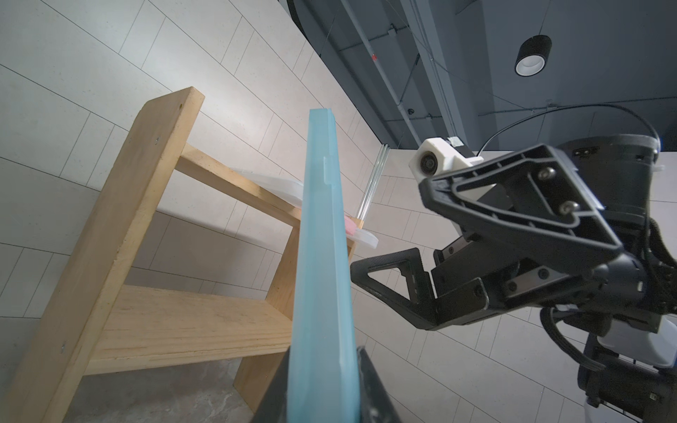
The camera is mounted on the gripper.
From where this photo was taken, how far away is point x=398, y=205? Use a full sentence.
The camera sees point x=398, y=205 at a depth of 100.7 cm.

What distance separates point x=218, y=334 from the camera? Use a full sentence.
Along the camera's viewing axis, point x=218, y=334 is 36.2 cm out.

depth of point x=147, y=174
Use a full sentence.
Relative to the camera, point x=147, y=174 sits at a depth of 23.6 cm.

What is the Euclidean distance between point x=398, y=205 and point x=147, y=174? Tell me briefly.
Straight-line distance, point x=398, y=205 to point x=147, y=174: 90.8 cm.

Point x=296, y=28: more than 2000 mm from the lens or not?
no

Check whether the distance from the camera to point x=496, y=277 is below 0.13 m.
no

